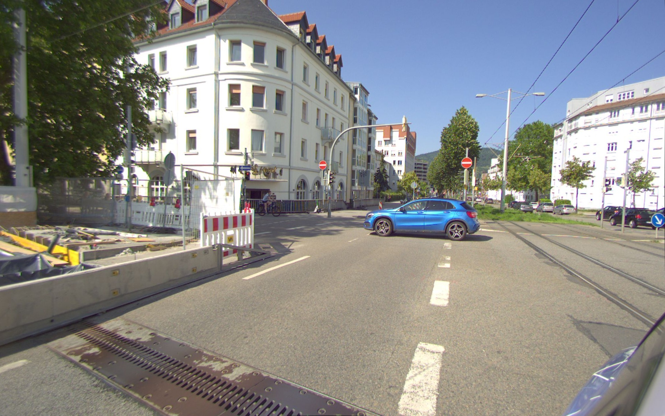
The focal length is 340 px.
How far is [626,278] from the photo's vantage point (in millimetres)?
6778

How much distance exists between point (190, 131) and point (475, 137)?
25799 mm

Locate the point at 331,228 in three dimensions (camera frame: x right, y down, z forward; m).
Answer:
(0.17, 1.08, 16.05)

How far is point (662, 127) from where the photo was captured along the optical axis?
51826 mm

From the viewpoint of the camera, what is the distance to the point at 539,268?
7.31m

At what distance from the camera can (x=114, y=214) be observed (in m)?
14.5

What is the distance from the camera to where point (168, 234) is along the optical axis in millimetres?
11707

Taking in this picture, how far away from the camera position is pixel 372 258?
8274mm

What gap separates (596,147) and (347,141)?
155 feet

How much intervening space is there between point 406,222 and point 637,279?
279 inches

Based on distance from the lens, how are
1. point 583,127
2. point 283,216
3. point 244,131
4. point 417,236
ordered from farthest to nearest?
point 583,127
point 244,131
point 283,216
point 417,236

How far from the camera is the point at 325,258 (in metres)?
8.15

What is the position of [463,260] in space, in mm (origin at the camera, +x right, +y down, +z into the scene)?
(3259, 1308, 8273)

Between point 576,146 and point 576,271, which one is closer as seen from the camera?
point 576,271

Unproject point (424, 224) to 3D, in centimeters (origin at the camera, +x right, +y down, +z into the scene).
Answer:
(358, 73, 1282)

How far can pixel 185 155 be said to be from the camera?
29.4 metres

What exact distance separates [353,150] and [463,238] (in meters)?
38.2

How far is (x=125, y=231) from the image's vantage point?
39.6ft

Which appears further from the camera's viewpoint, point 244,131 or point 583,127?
point 583,127

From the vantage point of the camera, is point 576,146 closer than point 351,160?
No

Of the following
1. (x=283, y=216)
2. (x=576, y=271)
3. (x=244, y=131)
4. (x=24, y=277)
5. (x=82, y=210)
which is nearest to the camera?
(x=24, y=277)

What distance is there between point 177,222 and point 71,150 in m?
7.08

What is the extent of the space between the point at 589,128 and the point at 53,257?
253 ft
